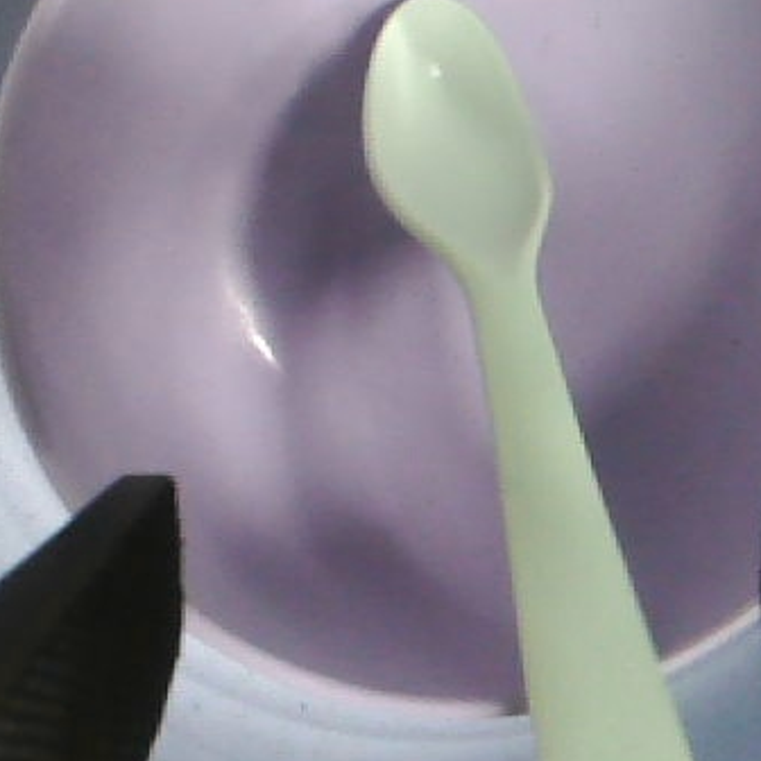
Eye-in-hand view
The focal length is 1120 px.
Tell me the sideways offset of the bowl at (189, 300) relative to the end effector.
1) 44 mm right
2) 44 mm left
2) 44 mm left
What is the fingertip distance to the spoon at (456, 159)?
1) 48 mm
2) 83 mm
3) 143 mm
2) 83 mm
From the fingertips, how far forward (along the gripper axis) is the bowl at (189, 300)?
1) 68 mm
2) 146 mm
1) 68 mm
